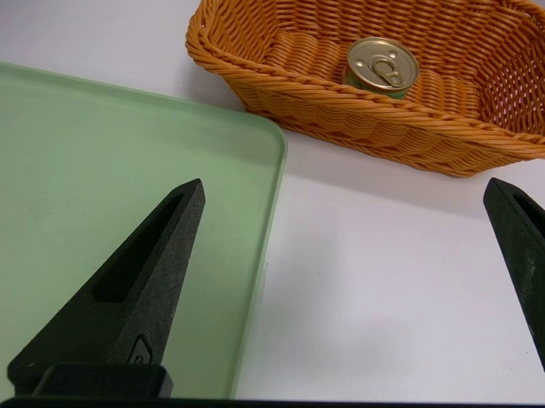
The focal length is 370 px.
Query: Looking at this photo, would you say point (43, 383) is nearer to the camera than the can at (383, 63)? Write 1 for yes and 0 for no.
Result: 1
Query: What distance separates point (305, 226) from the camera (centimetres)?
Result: 29.3 centimeters
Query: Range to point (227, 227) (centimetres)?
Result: 28.7 centimeters
